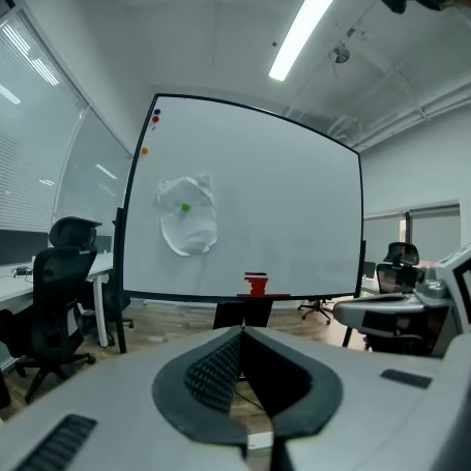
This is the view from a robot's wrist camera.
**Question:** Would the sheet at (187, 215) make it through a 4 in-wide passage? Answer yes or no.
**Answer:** no

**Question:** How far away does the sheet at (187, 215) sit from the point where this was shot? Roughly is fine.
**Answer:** Looks like 56 cm.

